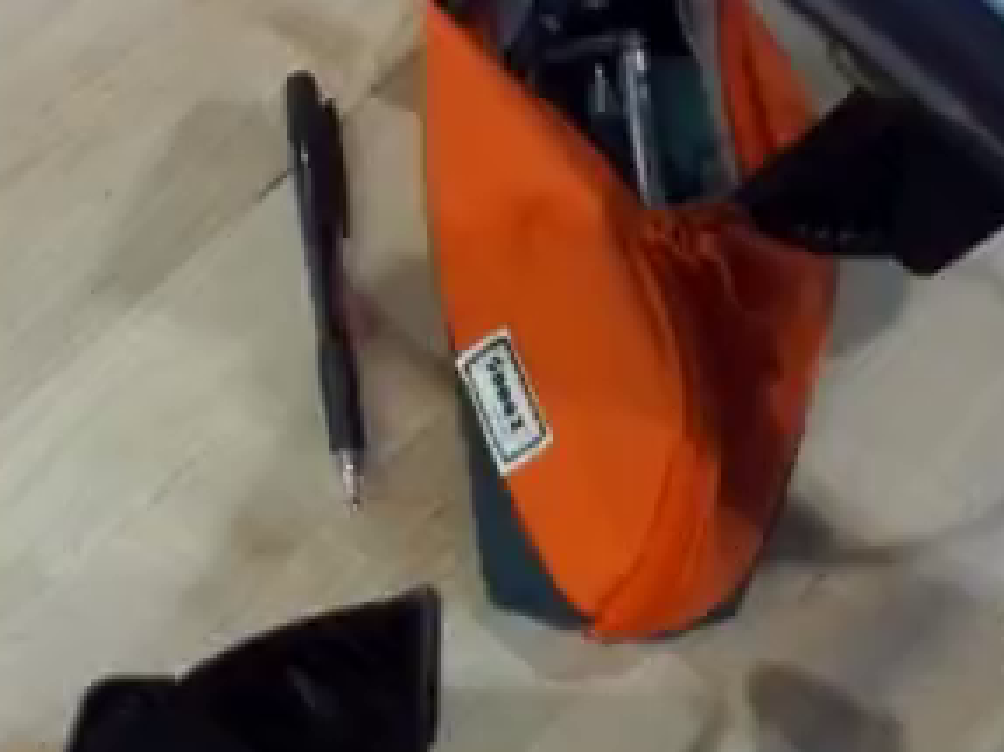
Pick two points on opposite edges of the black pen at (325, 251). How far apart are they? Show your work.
Real size ≈ 14.1 cm
Edge pixels: (308, 74), (351, 506)
Size in pixels = √((351 − 308)² + (506 − 74)²) = 434 px
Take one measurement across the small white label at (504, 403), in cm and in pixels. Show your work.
Real size ≈ 3.6 cm
Edge pixels: (479, 344), (528, 459)
Size in pixels = √((528 − 479)² + (459 − 344)²) = 125 px
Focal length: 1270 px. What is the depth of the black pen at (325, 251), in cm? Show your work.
Depth = focal length × real size / size in pixels = 1270 × 14.1 / 434 = 41.3 cm
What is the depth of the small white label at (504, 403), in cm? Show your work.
Depth = focal length × real size / size in pixels = 1270 × 3.6 / 125 = 36.6 cm
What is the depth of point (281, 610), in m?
0.38
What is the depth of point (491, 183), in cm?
34.6
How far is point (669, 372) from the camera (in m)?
0.31
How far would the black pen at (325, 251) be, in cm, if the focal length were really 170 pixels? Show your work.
Depth = focal length × real size / size in pixels = 170 × 14.1 / 434 = 5.5 cm
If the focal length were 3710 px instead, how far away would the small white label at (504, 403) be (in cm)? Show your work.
Depth = focal length × real size / size in pixels = 3710 × 3.6 / 125 = 106.8 cm
